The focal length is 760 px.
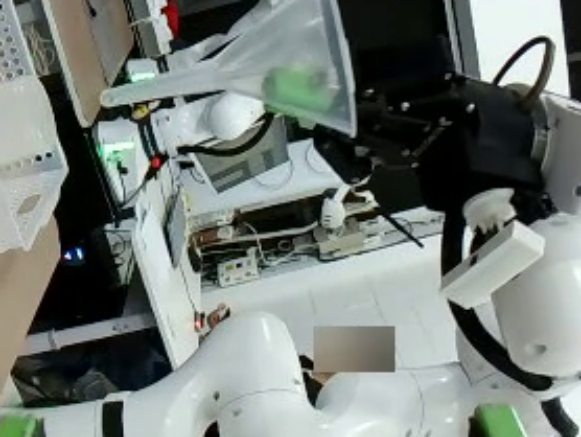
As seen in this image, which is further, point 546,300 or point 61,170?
point 61,170

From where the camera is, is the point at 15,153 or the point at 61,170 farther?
the point at 61,170

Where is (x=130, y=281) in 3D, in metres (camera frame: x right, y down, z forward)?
(-0.497, 0.196, 2.312)

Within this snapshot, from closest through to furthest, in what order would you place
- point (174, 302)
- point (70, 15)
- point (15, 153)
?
point (15, 153) → point (70, 15) → point (174, 302)

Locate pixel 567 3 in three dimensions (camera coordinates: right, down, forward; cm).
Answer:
(178.7, -137.6, 450.9)

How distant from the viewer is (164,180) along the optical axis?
7.977 ft

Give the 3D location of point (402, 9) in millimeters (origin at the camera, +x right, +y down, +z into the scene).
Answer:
(737, -1361, 4778)

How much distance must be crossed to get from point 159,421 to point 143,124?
1.279m

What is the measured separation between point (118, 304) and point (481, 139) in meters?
2.213

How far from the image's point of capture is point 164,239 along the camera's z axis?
226.3cm

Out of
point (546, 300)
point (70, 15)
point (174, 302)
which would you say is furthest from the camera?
point (174, 302)

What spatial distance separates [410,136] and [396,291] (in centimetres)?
426.4

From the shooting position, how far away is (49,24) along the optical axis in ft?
5.376

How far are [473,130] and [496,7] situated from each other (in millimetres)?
4365

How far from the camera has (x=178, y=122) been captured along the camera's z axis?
2.010 metres

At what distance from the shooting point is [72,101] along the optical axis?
1.772 meters

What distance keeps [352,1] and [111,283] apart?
2.822 metres

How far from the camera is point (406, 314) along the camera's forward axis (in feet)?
14.533

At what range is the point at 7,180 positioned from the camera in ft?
2.512

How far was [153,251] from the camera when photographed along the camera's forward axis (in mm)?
2102

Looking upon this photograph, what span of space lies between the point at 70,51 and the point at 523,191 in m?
1.503

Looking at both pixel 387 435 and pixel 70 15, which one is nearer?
pixel 387 435

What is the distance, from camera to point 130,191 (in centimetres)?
198.9
